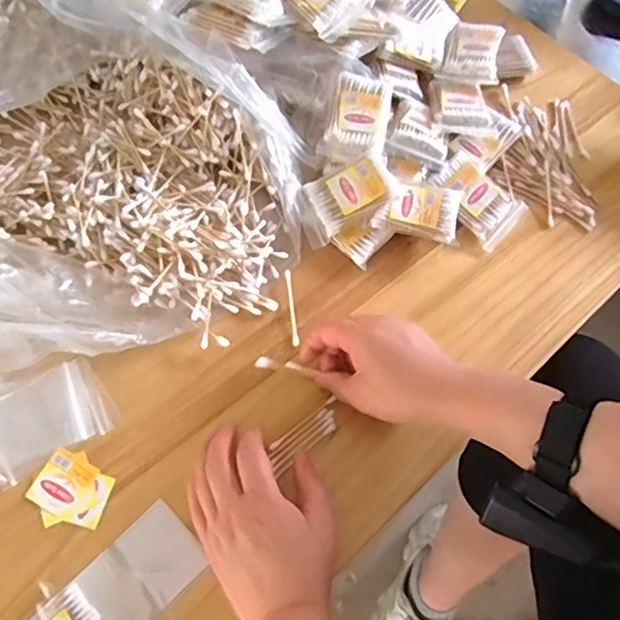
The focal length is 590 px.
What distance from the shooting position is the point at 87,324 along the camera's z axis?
0.463 metres

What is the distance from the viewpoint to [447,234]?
1.738 feet

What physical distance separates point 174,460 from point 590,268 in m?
0.415

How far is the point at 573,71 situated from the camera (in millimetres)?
667

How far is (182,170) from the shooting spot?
55.9cm

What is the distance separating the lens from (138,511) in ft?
1.483

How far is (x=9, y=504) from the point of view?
440mm

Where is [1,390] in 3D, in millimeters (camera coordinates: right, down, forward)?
(-241, 63, 459)

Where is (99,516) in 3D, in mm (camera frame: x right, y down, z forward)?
(-161, 158, 447)

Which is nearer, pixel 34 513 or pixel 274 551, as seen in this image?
pixel 274 551

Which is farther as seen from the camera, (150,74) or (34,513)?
(150,74)

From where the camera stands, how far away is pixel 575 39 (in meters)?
0.854

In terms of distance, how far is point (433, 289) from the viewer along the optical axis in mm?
535

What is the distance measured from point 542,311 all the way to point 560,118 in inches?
9.27

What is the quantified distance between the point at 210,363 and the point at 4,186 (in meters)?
0.246

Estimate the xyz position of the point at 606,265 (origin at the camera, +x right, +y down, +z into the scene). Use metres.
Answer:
(0.281, -0.042, 0.556)

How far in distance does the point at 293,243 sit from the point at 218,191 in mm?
83

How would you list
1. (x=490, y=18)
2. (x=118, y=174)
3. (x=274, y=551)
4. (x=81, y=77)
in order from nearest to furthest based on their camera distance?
(x=274, y=551) < (x=118, y=174) < (x=81, y=77) < (x=490, y=18)

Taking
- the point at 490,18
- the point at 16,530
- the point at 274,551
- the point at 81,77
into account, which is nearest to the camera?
the point at 274,551

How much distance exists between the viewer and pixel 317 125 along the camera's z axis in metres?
0.595

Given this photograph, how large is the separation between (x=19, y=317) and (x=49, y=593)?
0.201 metres

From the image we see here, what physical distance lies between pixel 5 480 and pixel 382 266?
360mm

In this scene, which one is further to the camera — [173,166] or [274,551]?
[173,166]
